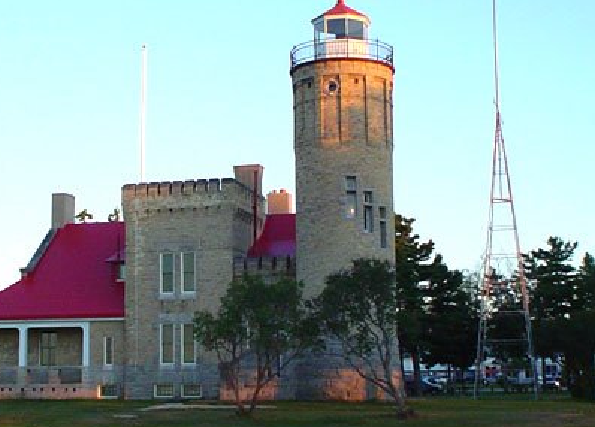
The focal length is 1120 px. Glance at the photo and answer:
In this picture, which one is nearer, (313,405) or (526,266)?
(313,405)

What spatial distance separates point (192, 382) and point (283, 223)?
9448 mm

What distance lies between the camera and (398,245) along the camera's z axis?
230 feet

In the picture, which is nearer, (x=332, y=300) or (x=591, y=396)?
(x=332, y=300)

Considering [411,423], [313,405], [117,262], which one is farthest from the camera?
[117,262]

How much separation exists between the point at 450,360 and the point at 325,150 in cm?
2669

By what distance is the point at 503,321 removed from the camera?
7227 cm

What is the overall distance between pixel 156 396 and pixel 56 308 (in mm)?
6643

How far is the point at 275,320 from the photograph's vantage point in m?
39.9

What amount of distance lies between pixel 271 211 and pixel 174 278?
8.21 meters

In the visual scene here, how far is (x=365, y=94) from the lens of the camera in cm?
5075

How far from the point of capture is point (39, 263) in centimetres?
5821

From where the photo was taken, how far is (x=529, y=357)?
5910 cm

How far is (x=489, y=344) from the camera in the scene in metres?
70.7

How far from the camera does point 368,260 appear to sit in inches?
1585

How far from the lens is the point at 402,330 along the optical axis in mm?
42994

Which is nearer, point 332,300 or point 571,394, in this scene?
point 332,300

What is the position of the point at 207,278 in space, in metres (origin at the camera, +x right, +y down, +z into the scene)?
(-4.29, 3.09, 53.22)

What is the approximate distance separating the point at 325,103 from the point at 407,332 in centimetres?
1330

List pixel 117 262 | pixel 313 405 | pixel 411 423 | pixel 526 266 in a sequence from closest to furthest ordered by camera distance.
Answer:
pixel 411 423 < pixel 313 405 < pixel 117 262 < pixel 526 266

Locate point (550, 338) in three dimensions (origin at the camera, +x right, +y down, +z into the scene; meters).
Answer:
(12.22, 6.02, 55.43)

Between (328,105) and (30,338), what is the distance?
63.5 ft

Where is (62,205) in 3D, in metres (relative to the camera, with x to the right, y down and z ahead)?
(-12.88, -0.44, 60.78)
